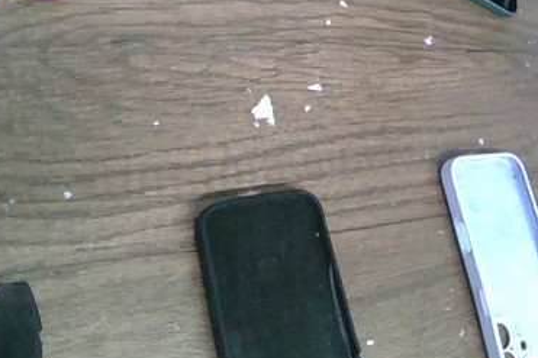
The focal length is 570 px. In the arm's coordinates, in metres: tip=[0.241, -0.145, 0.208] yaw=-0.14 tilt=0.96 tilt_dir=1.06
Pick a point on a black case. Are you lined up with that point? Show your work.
Black case: pixel (286, 339)
Going straight down, the gripper lands at: (93, 349)
Gap right in the image: about 0.096 m
Gap up in the image: about 0.006 m
Image right, in the arm's axes = (cos(yaw), sin(yaw)) = (cos(-0.14), sin(-0.14)) = (0.990, -0.140)
Image up, in the arm's axes = (-sin(yaw), cos(yaw)) = (0.140, 0.990)
Move = gap right * image right + gap up * image up = 0.096 * (0.990, -0.140) + 0.006 * (0.140, 0.990) = (0.096, -0.008) m
Goal = tip + move = (0.241, -0.145) + (0.096, -0.008) = (0.337, -0.153) m
Distance to move = sqrt(0.096^2 + (-0.008)^2) = 0.096 m
Lined up (within 0.02 m)? 0.096 >= 0.02, so no
